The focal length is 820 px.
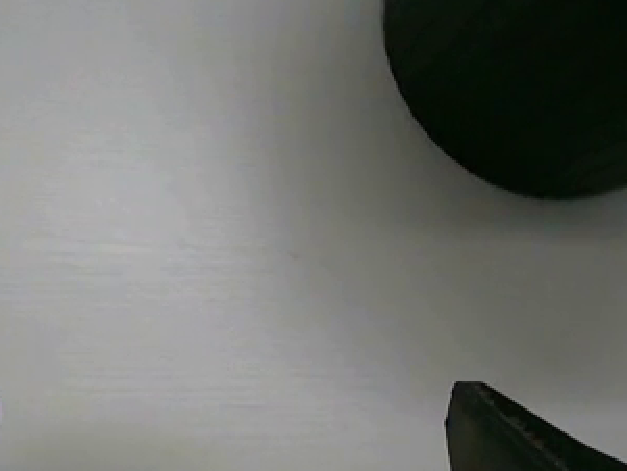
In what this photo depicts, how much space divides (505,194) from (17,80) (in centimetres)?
25.1

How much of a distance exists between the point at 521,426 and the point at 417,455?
0.288 metres

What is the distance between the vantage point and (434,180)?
43.0cm

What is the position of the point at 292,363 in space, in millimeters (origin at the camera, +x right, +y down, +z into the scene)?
(-10, 61, 387)

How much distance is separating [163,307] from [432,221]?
14.4 cm

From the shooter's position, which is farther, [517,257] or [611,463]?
[517,257]

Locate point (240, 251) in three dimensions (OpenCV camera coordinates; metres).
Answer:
(-0.035, 0.008, 0.394)

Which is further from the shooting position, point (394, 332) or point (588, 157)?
point (394, 332)

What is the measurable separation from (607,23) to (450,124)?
12.6 centimetres

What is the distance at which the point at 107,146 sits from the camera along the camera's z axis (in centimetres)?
38.9

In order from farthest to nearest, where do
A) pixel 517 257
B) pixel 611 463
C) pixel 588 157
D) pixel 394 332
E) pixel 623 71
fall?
pixel 517 257 → pixel 394 332 → pixel 588 157 → pixel 623 71 → pixel 611 463

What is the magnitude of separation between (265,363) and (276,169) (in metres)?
0.096

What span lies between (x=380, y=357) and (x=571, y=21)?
0.574 feet

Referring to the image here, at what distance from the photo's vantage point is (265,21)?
1.396ft

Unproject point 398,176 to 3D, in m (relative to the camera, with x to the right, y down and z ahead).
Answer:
(0.043, -0.030, 0.425)

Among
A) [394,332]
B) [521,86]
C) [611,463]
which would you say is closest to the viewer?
[611,463]

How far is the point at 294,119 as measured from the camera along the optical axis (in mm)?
417

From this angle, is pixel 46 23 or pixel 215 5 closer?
pixel 46 23

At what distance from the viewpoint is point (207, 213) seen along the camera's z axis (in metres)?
0.394

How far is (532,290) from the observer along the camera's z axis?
430 mm

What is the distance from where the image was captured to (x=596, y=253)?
0.445 metres

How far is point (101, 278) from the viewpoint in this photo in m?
0.373

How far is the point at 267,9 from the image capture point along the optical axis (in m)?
0.428
